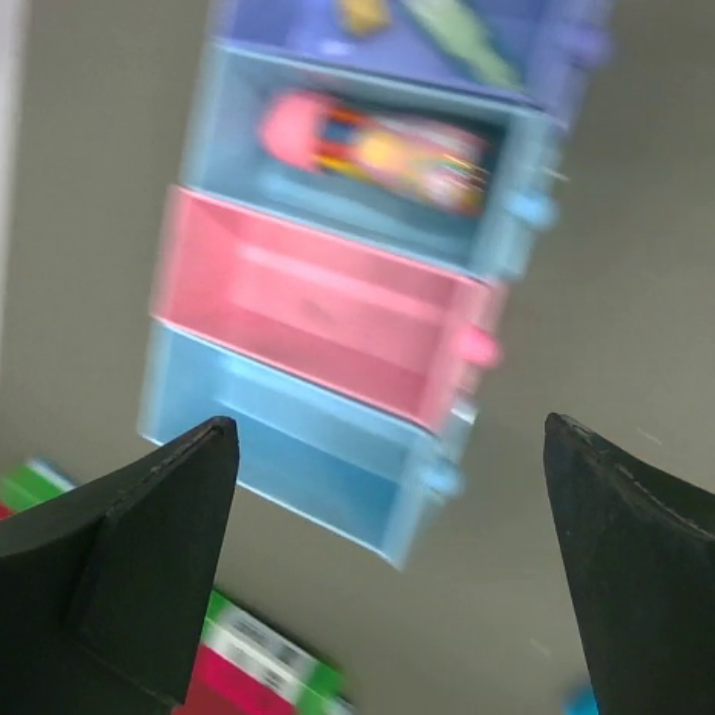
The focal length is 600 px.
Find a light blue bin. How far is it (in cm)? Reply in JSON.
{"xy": [342, 464], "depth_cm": 38.2}
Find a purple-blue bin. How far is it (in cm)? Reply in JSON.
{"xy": [545, 22], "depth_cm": 30.5}
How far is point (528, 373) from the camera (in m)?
0.339
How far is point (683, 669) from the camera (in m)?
0.078
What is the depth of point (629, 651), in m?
0.096
